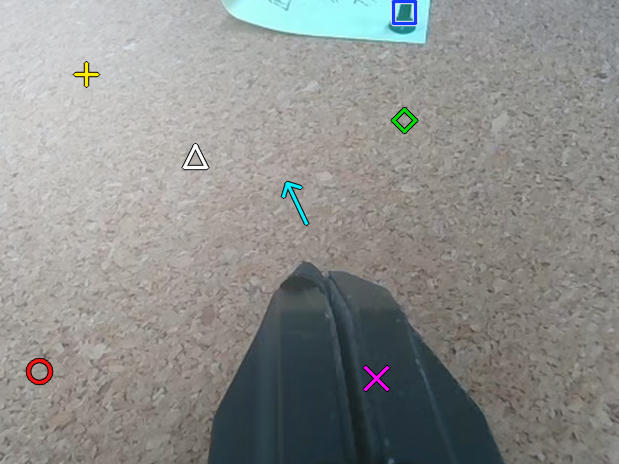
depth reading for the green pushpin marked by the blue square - 6.7 inches
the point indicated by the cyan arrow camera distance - 5.1 inches
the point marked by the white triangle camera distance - 5.4 inches
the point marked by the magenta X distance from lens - 2.7 inches
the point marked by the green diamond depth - 5.6 inches
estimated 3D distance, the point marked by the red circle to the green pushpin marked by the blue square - 5.4 inches
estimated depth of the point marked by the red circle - 3.9 inches
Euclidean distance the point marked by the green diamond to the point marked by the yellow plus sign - 3.7 inches
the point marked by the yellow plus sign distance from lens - 6.4 inches
